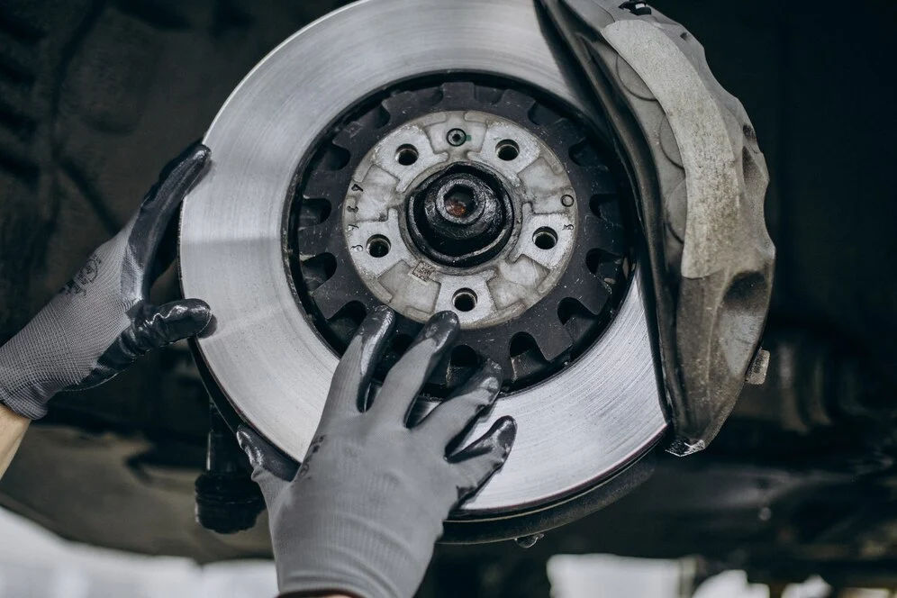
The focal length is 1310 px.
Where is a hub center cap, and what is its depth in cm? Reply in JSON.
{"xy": [461, 216], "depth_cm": 88.7}
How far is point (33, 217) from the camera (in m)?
1.140
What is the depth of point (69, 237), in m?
1.153
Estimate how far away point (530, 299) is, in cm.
90.7
